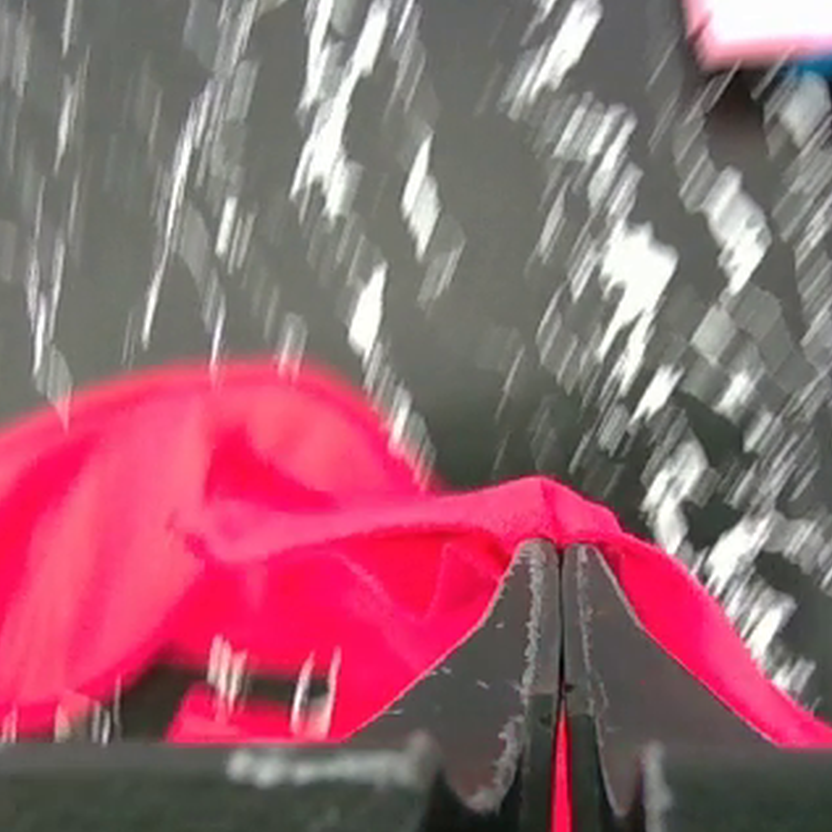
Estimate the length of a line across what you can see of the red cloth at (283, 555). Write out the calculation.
Real size ≈ 13.5 cm
Endpoints: (282, 676), (287, 371)
Size in pixels = √((287 - 282)² + (676 - 371)²) = 305 px
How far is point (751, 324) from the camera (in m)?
0.477
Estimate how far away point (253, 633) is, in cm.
41.2
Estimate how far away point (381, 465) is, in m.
0.437
